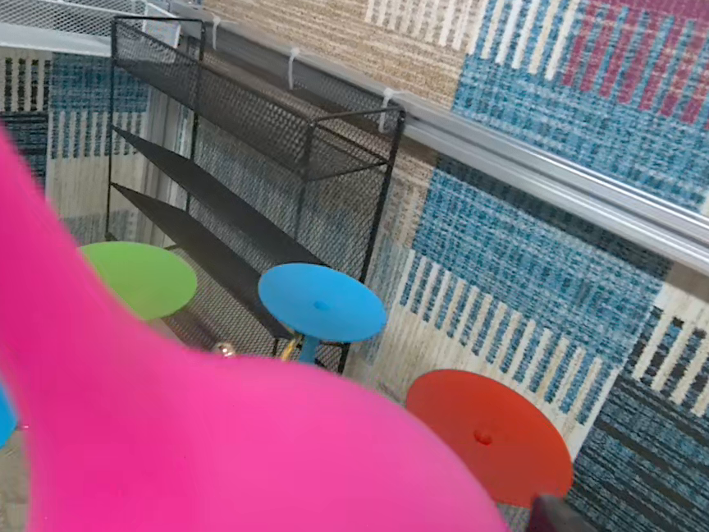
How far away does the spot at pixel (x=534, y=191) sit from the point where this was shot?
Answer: 43.8 cm
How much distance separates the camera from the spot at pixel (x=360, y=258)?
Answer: 63.0 cm
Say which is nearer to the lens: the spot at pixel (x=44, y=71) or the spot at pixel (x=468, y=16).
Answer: the spot at pixel (x=468, y=16)
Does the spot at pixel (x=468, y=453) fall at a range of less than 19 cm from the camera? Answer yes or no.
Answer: no
